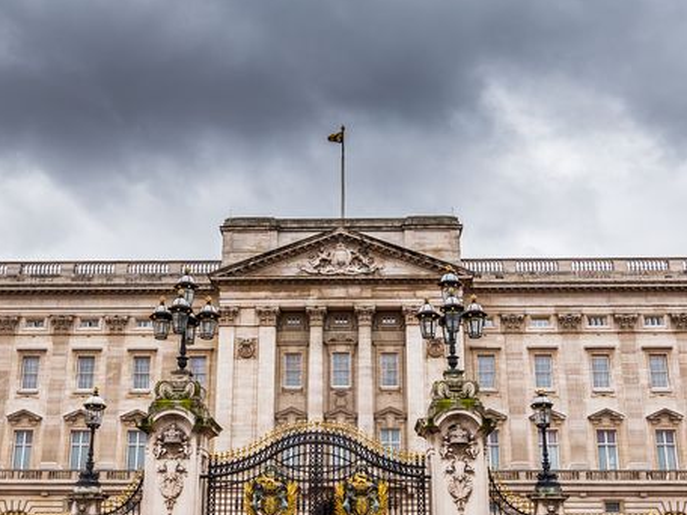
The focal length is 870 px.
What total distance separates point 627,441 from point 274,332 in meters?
21.4

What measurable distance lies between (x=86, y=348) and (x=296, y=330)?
13.1 meters

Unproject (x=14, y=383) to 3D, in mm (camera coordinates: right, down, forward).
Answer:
(-19858, 7654, 52526)

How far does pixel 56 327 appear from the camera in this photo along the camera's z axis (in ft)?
176

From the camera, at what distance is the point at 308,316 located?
5069 centimetres

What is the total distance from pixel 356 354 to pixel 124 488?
14754 millimetres

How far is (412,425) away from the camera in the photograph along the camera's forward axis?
47232 mm

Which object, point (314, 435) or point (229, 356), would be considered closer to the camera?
point (314, 435)

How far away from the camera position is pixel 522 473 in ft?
158

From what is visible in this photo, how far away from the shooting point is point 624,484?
47.8 m

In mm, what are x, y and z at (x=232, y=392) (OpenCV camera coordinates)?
(-6183, 7606, 48570)

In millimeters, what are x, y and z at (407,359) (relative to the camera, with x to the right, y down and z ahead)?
(3680, 5854, 49412)

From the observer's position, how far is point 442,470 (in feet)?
69.4

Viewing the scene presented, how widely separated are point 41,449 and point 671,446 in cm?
3673

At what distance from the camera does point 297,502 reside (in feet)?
76.0

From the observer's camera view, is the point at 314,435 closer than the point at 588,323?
Yes

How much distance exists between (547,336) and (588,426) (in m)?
5.84

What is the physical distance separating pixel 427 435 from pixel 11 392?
37.7 meters

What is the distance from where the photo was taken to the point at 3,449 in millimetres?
51056

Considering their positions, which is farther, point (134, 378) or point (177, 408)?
point (134, 378)

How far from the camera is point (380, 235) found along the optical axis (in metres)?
53.5
